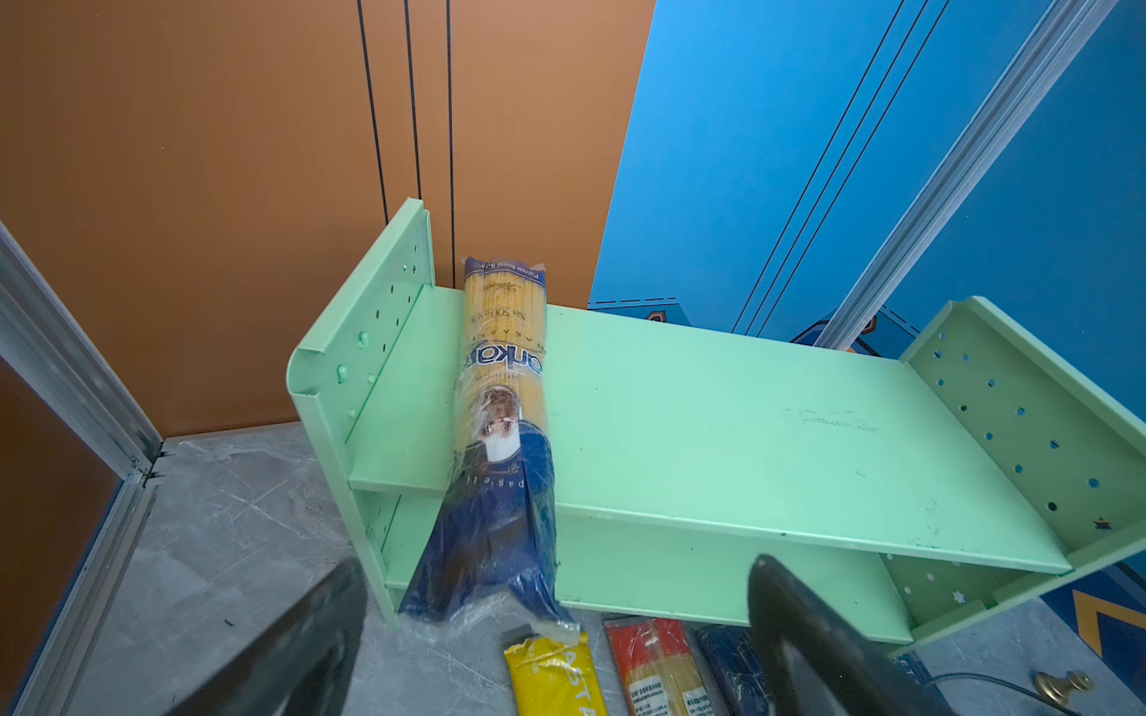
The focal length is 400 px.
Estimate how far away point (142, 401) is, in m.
0.51
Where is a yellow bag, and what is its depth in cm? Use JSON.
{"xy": [551, 669], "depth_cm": 39.4}
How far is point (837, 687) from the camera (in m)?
0.07
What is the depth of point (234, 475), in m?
0.51
